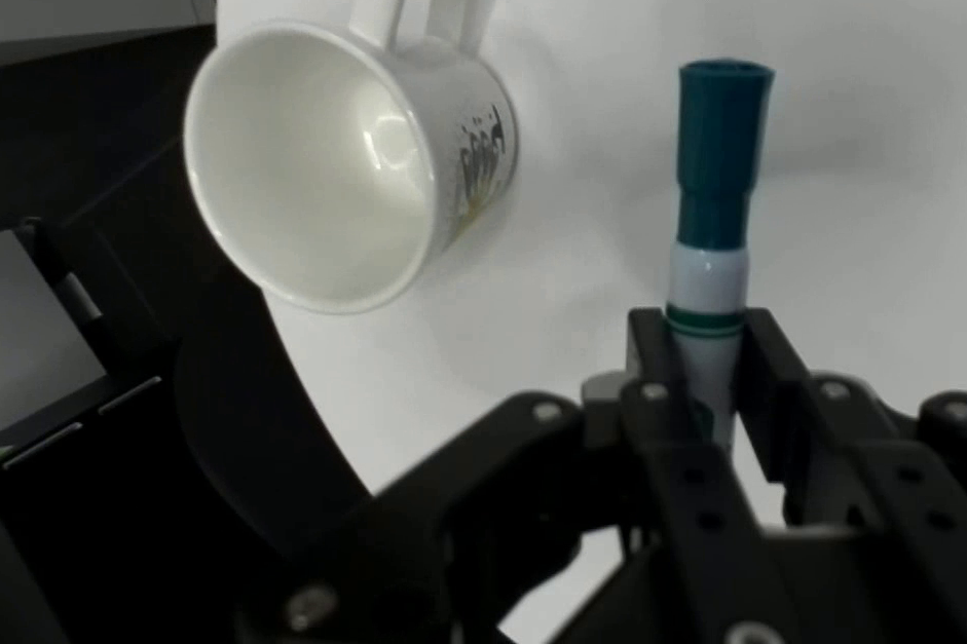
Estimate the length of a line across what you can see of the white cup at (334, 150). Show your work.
Actual span ≈ 12.3 cm
Endpoints: (217, 238), (480, 43)
Span in the image = √((480 - 217)² + (238 - 43)²) = 327 px
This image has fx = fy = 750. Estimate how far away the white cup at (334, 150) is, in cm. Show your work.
Depth = focal length × actual span / span in the image = 750 × 12.3 / 327 = 28.2 cm
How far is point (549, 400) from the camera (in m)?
0.122
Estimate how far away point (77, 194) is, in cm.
129.2
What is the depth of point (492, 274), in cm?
32.9
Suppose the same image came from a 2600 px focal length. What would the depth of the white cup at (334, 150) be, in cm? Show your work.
Depth = focal length × actual span / span in the image = 2600 × 12.3 / 327 = 97.8 cm
